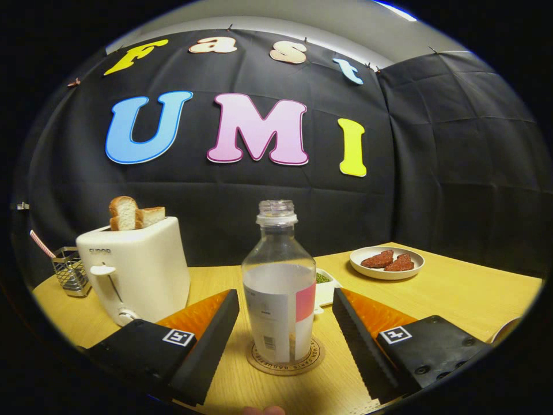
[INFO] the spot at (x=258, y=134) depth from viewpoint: 56.6 centimeters
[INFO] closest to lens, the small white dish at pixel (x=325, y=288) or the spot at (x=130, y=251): the spot at (x=130, y=251)
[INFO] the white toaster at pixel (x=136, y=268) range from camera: 14.9 centimeters
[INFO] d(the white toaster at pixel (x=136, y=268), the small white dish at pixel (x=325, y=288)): 30.4 centimeters
